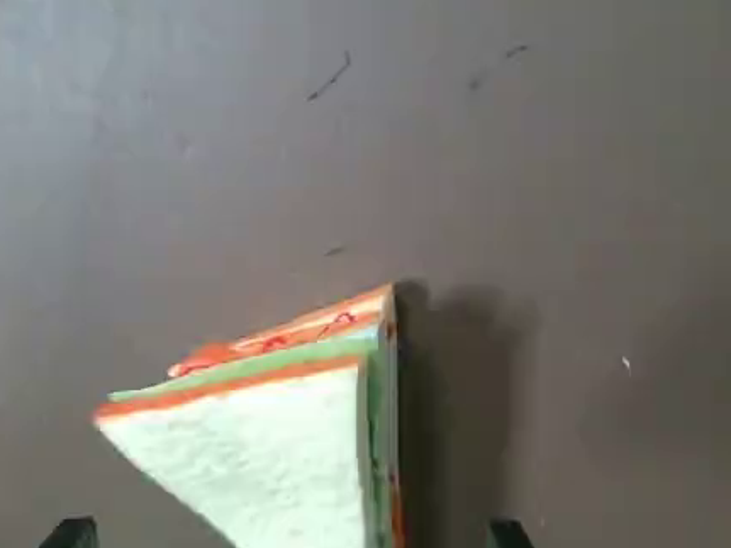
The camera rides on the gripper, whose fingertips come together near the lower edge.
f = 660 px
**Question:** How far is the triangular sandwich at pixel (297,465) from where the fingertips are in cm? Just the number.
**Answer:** 6.6

